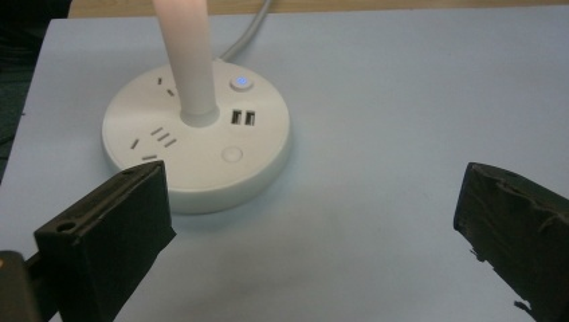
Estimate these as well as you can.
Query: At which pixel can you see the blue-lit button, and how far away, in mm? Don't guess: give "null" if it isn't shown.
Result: (242, 83), 205mm
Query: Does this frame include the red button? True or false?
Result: False.
